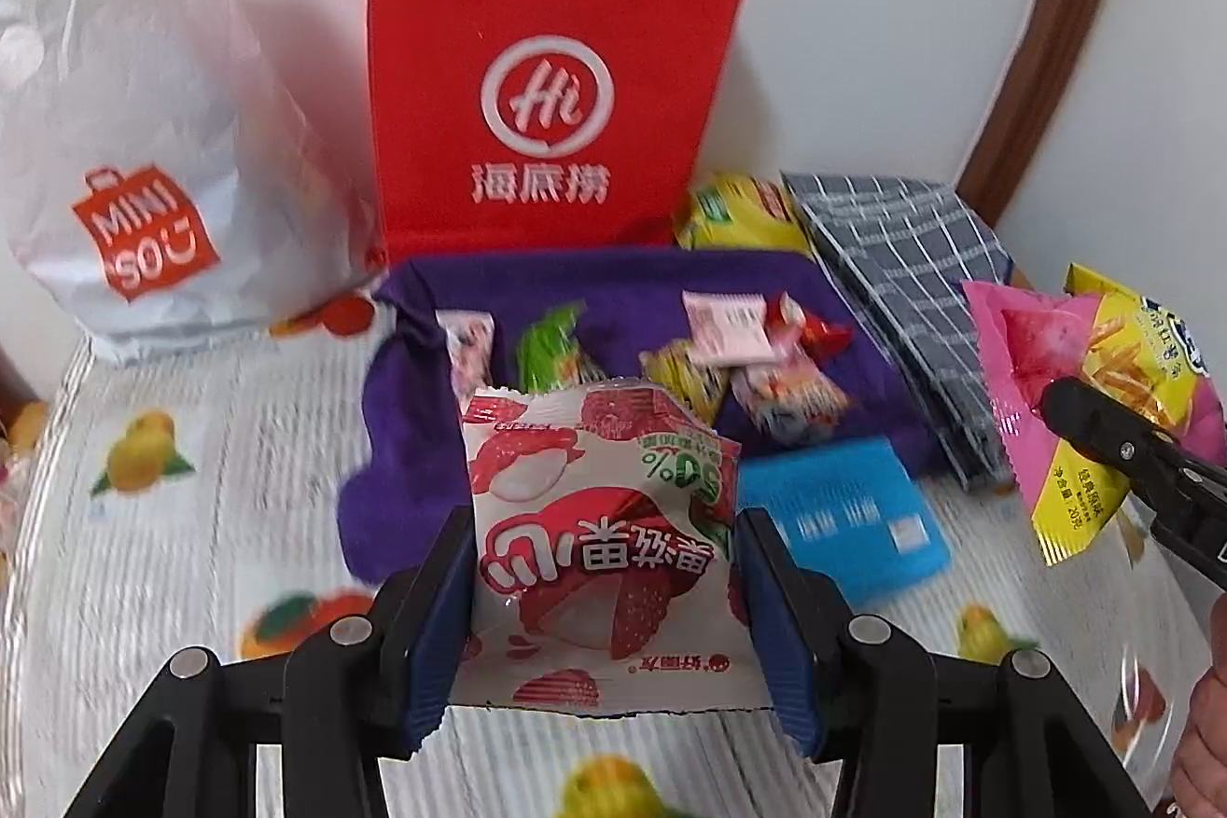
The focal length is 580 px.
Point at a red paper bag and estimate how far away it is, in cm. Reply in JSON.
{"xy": [543, 56], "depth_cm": 31.2}
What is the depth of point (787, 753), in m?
0.23
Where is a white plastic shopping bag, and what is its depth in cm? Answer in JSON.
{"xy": [154, 173], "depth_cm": 23.7}
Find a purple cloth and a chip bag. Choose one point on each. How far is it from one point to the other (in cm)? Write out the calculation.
Purple cloth: pixel (393, 506), depth ≈ 25.5 cm
Chip bag: pixel (606, 590), depth ≈ 9.9 cm
Offset in the image plane ≈ 10.5 cm
Depth offset = 25.5 - 9.9 = 15.6 cm
Total distance = sqrt(offset in the image plane^2 + depth offset^2) = sqrt(10.5^2 + 15.6^2) = 18.8 cm
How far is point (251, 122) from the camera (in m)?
0.26
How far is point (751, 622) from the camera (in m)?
0.10
